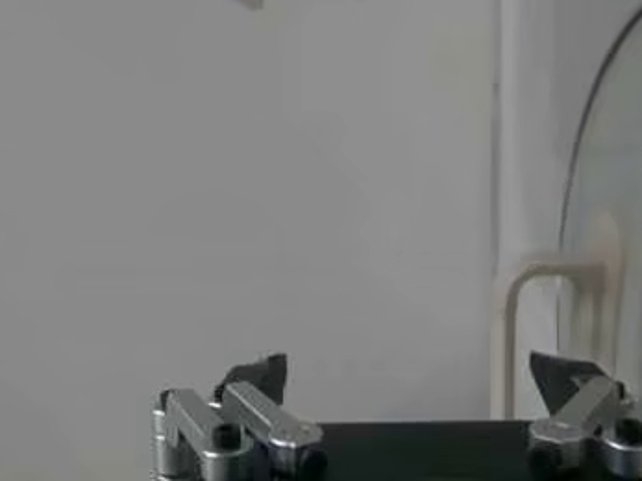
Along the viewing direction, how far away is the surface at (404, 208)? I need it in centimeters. 63.2 centimeters
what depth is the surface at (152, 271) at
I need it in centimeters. 67.1 centimeters
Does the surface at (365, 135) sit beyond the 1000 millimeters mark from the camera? No
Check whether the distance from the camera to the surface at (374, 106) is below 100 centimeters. Yes
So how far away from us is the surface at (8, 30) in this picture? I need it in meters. 0.646 meters
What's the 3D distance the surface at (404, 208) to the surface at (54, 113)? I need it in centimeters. 37.7 centimeters
